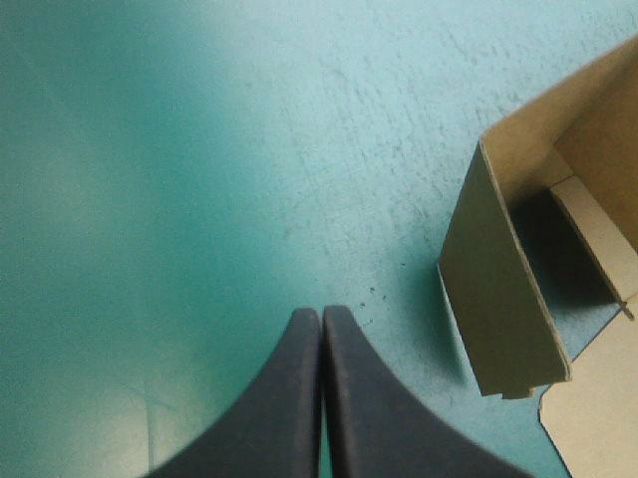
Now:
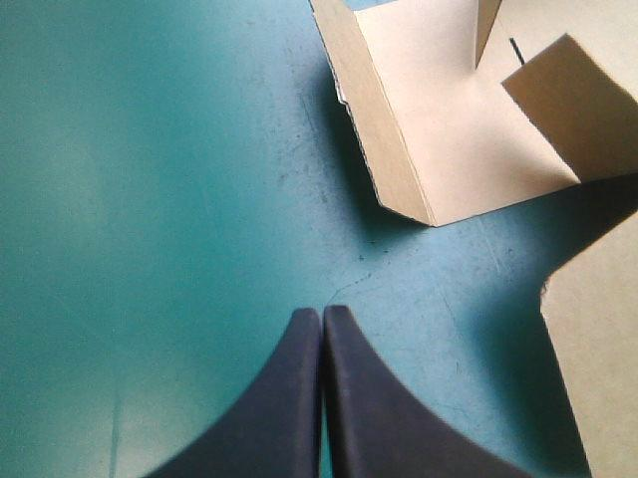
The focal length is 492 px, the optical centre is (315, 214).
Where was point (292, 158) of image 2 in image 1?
[295, 214]
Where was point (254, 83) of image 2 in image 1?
[255, 142]
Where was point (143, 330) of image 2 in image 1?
[170, 382]
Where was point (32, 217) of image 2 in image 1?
[58, 282]
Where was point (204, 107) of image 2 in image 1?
[210, 167]
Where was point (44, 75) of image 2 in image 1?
[54, 142]
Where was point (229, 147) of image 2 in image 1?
[236, 206]
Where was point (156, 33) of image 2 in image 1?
[158, 96]
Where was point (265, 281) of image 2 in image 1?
[278, 331]
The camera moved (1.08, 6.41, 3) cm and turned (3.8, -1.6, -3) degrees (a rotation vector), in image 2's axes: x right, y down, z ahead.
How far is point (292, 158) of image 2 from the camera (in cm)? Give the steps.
In image 1: (295, 214)
Lens distortion: small
Without the rotation = (295, 214) rotated by (-3.8, 1.6, 3) degrees = (308, 246)
Shift in y = 246 - 158 = 88 px
Pixels from centre = 246 - 214 = 32 px
Depth = (focal length * move down - pixels from centre * move ahead) / shift = (492 * 6.41 - 32 * 3) / 88 = (3153.72 - 96) / 88 = 3057.72 / 88 = 34.7 cm
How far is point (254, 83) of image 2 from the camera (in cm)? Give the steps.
In image 1: (255, 142)
Lens distortion: small
Without the rotation = (255, 142) rotated by (-3.8, 1.6, 3) degrees = (272, 173)
Shift in y = 173 - 83 = 90 px
Pixels from centre = 173 - 214 = -41 px
Depth = (focal length * move down - pixels from centre * move ahead) / shift = (492 * 6.41 - (-41) * 3) / 90 = (3153.72 - (-123)) / 90 = 3276.72 / 90 = 36.4 cm
